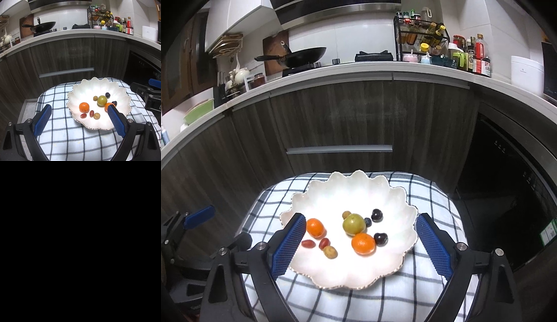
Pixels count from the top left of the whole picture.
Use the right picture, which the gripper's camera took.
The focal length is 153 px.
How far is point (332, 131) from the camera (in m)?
0.69
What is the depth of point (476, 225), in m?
0.54
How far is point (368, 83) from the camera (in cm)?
53.9
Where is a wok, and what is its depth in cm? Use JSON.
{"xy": [307, 55], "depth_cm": 63.0}
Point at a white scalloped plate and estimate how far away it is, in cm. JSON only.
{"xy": [334, 188], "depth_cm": 38.7}
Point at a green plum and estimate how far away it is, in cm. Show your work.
Position in the image: (354, 224)
Opposite edges: (342, 227), (364, 220)
Span in the image = sqrt((364 - 342)**2 + (227 - 220)**2) = 23 px
Actual span ~ 4.7 cm
Depth = focal length * actual span / span in the image = 153 * 4.7 / 23 = 31.3 cm
